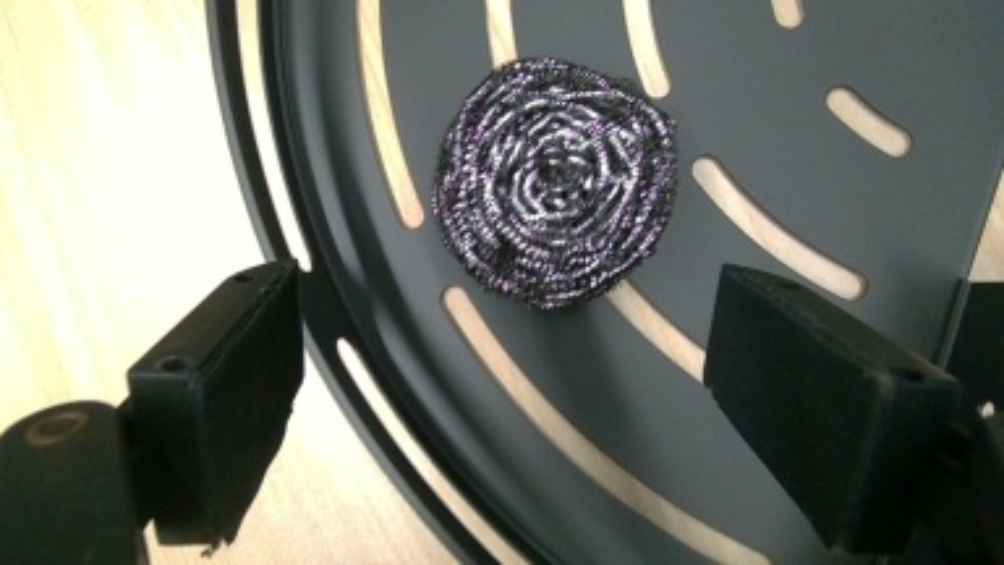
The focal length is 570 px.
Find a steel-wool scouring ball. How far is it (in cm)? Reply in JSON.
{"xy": [558, 181], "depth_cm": 12.9}
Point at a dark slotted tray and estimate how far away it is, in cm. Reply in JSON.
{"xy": [890, 56], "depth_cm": 15.5}
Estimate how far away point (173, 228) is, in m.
0.184
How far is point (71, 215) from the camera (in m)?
0.189
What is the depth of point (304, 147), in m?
0.176
